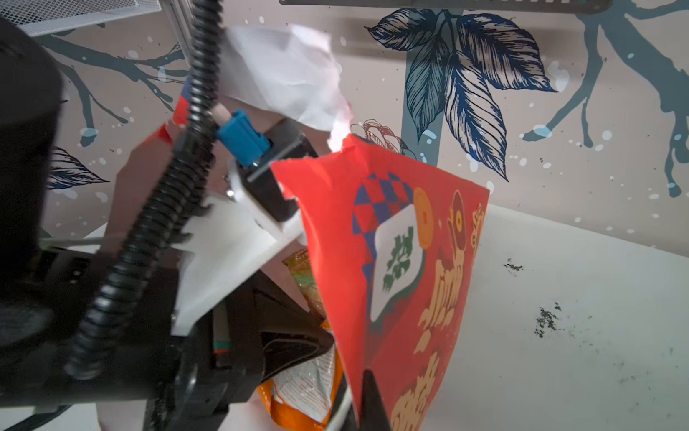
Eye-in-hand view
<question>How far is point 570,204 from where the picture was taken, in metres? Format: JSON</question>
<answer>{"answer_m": 0.504}</answer>
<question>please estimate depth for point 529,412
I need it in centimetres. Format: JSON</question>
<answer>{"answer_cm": 31.2}</answer>
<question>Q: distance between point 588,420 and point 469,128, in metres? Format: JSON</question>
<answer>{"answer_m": 0.439}</answer>
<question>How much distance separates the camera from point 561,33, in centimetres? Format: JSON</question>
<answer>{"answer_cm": 39.1}</answer>
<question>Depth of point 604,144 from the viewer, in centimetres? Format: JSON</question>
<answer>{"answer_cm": 43.1}</answer>
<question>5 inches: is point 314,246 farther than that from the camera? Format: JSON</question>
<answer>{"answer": false}</answer>
